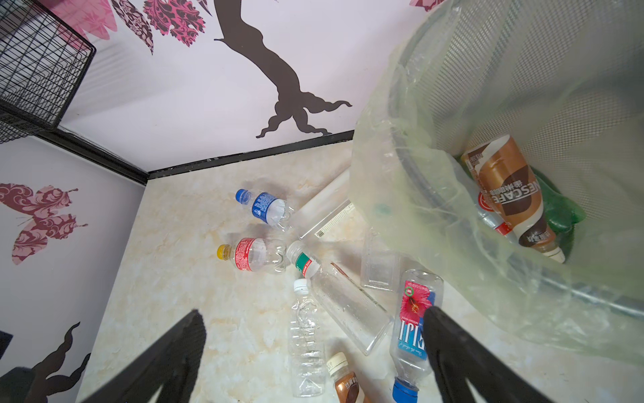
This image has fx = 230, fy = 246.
### Which way, right or left in the camera view, would the yellow cap located at (x=224, y=248) need to slide to close the horizontal gap with the brown Nescafe bottle located at (x=347, y=388)?
(A) left (B) right
B

### After rotating this photo by 180 degrees, is the brown Nescafe bottle located at (x=347, y=388) to the left or right of the yellow cap located at (x=224, y=248)?
(A) right (B) left
B

### If you swept your eyes down from the top edge of the picture, which of the brown Nescafe bottle located at (x=347, y=388) or the yellow cap located at (x=224, y=248) would you come to first?
(A) the brown Nescafe bottle (B) the yellow cap
B

